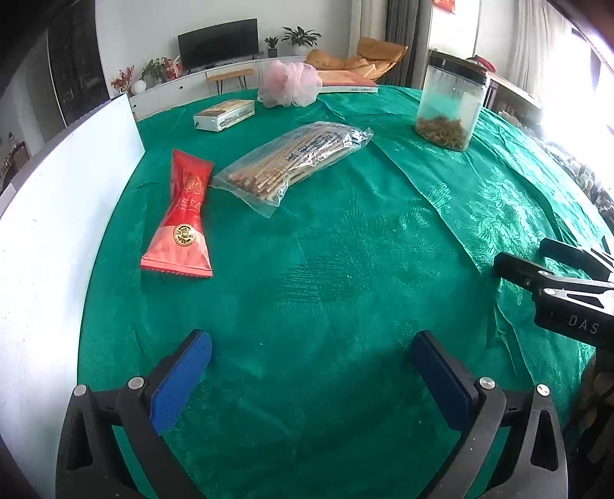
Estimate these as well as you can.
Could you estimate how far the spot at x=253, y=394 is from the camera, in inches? Roughly 4 inches
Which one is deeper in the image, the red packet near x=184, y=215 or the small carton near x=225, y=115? The small carton
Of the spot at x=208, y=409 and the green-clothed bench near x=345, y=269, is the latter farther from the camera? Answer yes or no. Yes
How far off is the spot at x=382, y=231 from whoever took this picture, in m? Roughly 0.16 meters
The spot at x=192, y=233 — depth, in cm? Roughly 13 centimeters
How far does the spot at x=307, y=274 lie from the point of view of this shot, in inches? Roughly 5 inches
